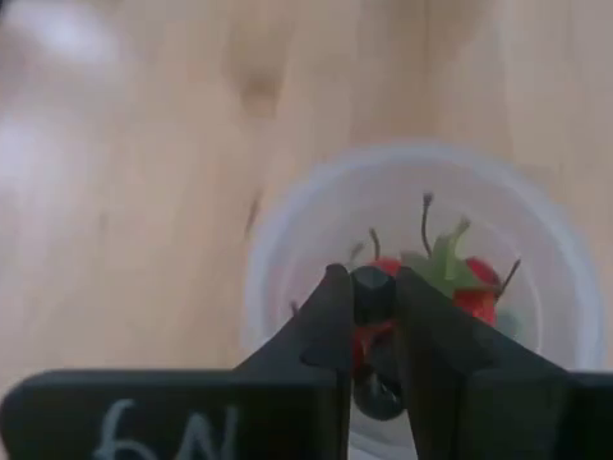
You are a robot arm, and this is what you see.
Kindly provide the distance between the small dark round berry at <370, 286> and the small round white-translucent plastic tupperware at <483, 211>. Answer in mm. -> 66 millimeters.
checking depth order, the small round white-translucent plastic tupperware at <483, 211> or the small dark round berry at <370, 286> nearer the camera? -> The small dark round berry.
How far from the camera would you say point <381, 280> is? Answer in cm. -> 10.0 centimeters.
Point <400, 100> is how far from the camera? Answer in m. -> 0.255 meters.
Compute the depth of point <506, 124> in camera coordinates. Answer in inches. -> 9.4 inches.
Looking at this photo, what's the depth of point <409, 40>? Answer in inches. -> 10.8 inches.
